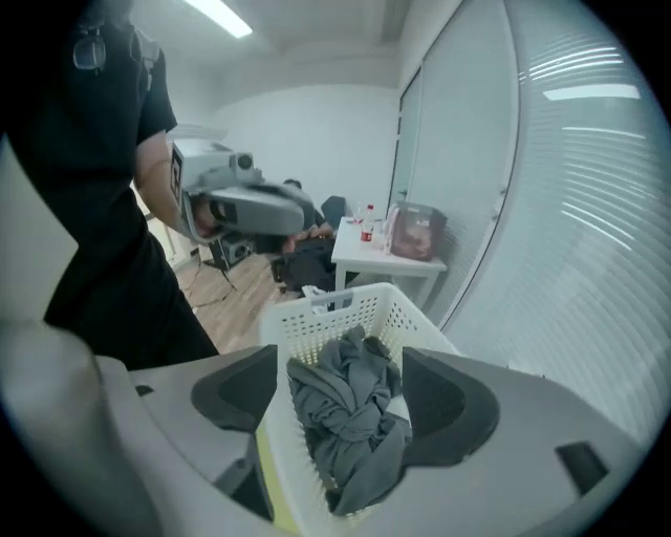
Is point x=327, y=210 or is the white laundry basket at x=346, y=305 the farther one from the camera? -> Point x=327, y=210
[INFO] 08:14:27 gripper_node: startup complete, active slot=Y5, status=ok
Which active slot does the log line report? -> The log line reports the active slot as Y5.
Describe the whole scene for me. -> A gripper's dark jaws are held over a white perforated basket with crumpled grey fabric in it, in a bright room with white walls and a wood-look floor. On the left, a person in dark clothes holds a grey and white device, and someone else is low down in the background. A white table with a bottle and a bag-like container on it stands beside glossy panels on the right.
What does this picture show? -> It shows a wide-angle view from a gripper over a basket of grey fabric, with a person holding a device nearby and a white table behind.
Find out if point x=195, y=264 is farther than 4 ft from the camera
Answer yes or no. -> Yes
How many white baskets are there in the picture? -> There is one white basket.
